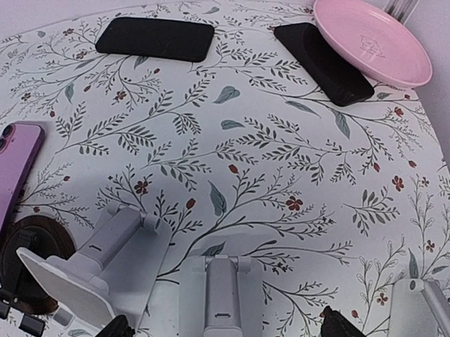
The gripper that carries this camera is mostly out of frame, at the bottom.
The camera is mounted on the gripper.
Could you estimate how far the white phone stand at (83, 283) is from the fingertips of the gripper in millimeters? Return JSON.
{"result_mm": 73}

